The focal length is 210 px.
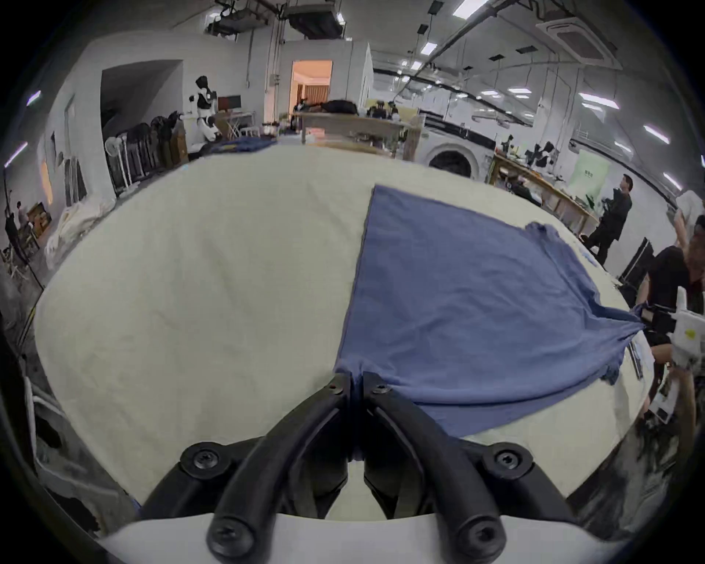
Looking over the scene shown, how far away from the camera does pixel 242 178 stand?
430 mm

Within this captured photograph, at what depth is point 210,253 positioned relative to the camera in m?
0.233

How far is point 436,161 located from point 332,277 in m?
1.496

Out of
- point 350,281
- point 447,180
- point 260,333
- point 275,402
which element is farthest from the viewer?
point 447,180

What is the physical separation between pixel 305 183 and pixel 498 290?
42.3 centimetres

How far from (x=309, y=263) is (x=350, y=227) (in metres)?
0.103

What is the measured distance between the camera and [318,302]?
8.11 inches

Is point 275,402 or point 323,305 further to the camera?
point 323,305

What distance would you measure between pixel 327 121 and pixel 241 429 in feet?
5.506

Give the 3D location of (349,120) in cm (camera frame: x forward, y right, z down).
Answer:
(118.5, -2.1, -113.5)

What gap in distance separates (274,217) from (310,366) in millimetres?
243

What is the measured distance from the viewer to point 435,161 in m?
1.277

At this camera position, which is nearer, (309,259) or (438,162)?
(309,259)

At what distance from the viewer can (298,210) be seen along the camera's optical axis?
1.080 ft

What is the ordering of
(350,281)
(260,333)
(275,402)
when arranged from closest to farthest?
(275,402) → (260,333) → (350,281)

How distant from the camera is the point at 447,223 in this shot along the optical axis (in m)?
0.352

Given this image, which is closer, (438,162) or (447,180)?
(447,180)

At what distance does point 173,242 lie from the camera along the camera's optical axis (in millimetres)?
241

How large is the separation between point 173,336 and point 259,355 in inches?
3.83

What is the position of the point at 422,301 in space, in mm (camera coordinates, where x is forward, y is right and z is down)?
(206, 71, 19)

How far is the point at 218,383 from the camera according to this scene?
13.5cm

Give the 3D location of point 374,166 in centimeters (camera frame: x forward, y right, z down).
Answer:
(63.5, 7.3, -39.2)

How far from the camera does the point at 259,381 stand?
144 millimetres
